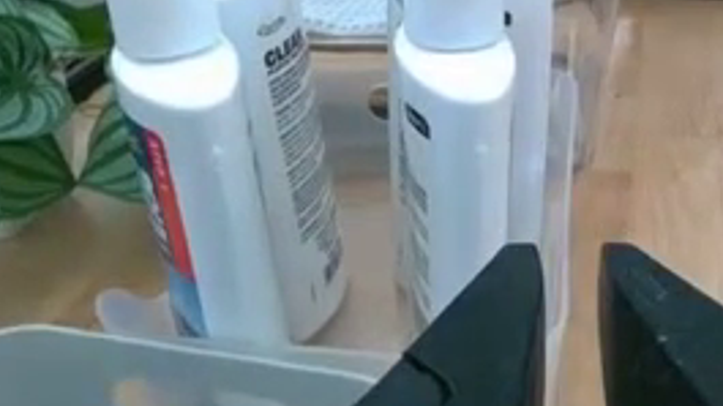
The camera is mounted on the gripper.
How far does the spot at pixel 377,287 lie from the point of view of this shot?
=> 40.4cm.
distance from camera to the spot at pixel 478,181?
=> Approximately 24.8cm.
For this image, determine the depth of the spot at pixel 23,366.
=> 26.4cm, roughly.
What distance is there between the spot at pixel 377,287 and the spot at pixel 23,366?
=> About 17.3cm apart.
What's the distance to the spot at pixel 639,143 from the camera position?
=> Estimated at 49.1cm.
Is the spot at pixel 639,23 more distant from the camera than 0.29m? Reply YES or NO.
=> YES
